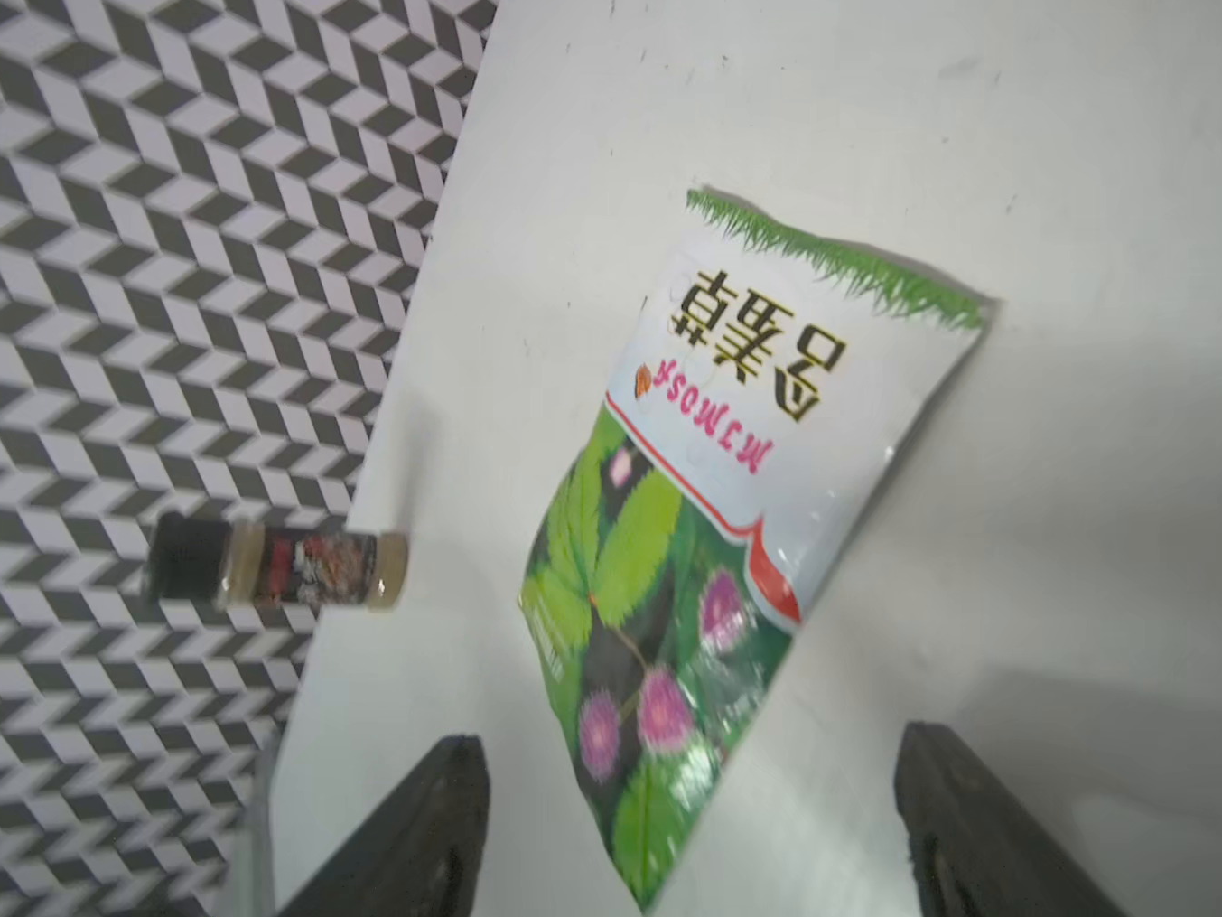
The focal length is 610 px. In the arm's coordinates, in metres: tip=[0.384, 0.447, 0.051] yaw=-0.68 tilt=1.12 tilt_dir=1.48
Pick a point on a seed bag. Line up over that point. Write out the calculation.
Seed bag: pixel (792, 349)
Going straight down, the gripper lands at: (791, 735)
Offset right in the picture ~ 0.008 m
Offset up in the picture ~ 0.073 m
Picture right, in the arm's axes = (cos(yaw), sin(yaw)) = (cos(-0.68), sin(-0.68)) = (0.778, -0.629)
Picture up, in the arm's axes = (-sin(yaw), cos(yaw)) = (0.629, 0.778)
Move = offset right * picture right + offset up * picture up = 0.008 * (0.778, -0.629) + 0.073 * (0.629, 0.778) = (0.052, 0.052) m
Target = tip + move = (0.384, 0.447) + (0.052, 0.052) = (0.436, 0.499) m
Distance to move = sqrt(0.052**2 + 0.052**2) = 0.074 m
Lined up before moving (within 0.02 m)? 0.074 >= 0.02, so no
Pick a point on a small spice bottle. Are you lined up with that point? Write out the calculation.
Small spice bottle: pixel (226, 564)
Going straight down, the gripper lands at: (791, 735)
Offset right in the picture ~ -0.296 m
Offset up in the picture ~ 0.053 m
Picture right, in the arm's axes = (cos(yaw), sin(yaw)) = (cos(-0.68), sin(-0.68)) = (0.778, -0.629)
Picture up, in the arm's axes = (-sin(yaw), cos(yaw)) = (0.629, 0.778)
Move = offset right * picture right + offset up * picture up = -0.296 * (0.778, -0.629) + 0.053 * (0.629, 0.778) = (-0.197, 0.227) m
Target = tip + move = (0.384, 0.447) + (-0.197, 0.227) = (0.187, 0.674) m
Distance to move = sqrt((-0.197)**2 + 0.227**2) = 0.301 m
Lined up (within 0.02 m)? 0.301 >= 0.02, so no
